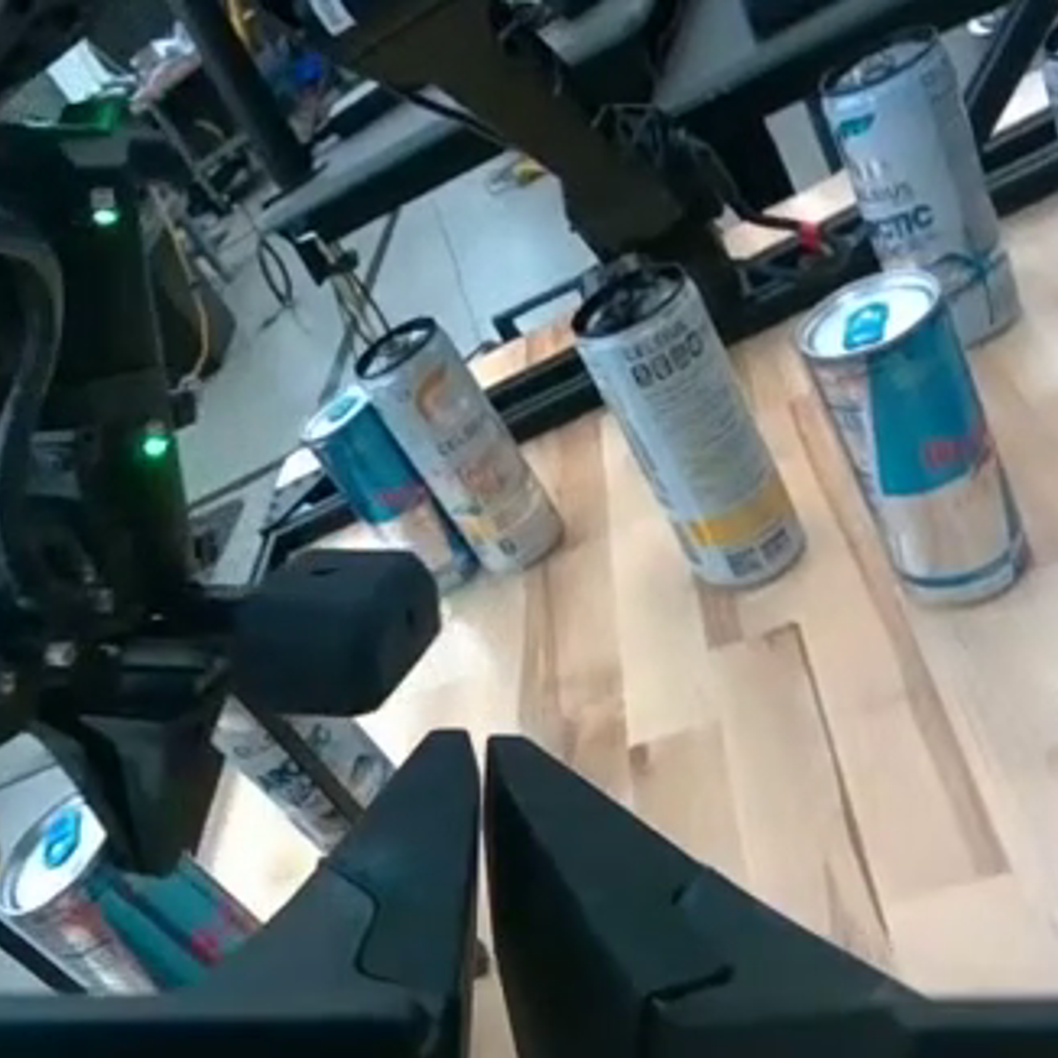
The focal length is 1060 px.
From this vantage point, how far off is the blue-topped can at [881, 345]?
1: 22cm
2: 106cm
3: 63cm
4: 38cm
4

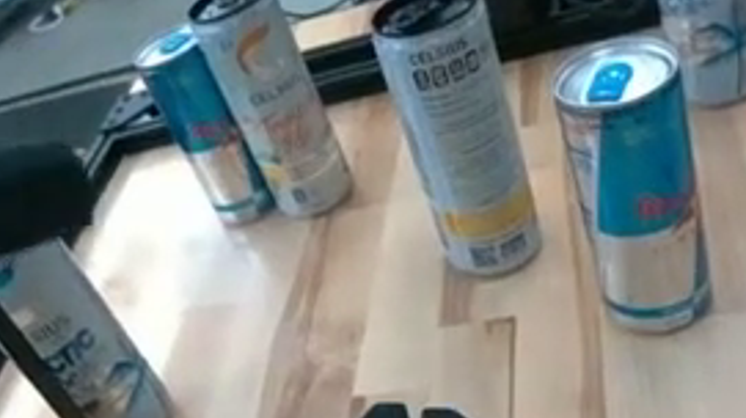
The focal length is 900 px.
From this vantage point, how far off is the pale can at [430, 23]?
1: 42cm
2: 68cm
1

